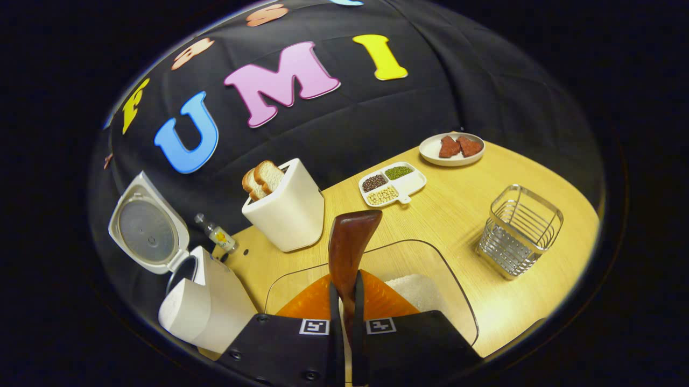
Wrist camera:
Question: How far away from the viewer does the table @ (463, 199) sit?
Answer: 28.3cm.

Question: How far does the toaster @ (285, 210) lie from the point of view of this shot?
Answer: 31.6cm.

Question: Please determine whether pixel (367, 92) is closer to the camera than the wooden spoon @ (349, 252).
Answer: Nope.

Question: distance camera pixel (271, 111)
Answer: 48.5cm.

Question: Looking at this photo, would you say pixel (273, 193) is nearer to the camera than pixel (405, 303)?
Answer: Nope.

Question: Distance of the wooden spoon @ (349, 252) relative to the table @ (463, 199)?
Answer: 30.2cm.

